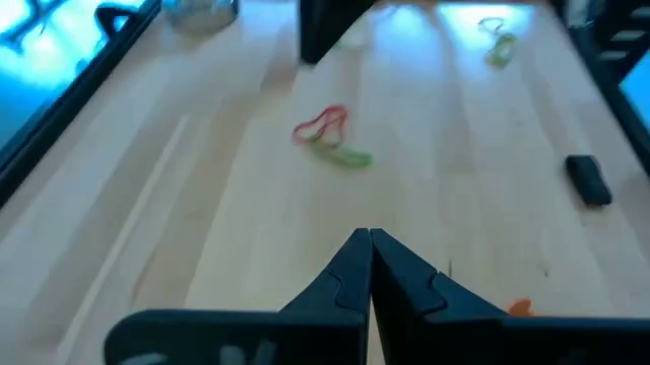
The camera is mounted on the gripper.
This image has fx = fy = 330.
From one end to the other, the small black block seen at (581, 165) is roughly six centimetres.
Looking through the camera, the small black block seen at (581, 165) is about thirty-five centimetres away.
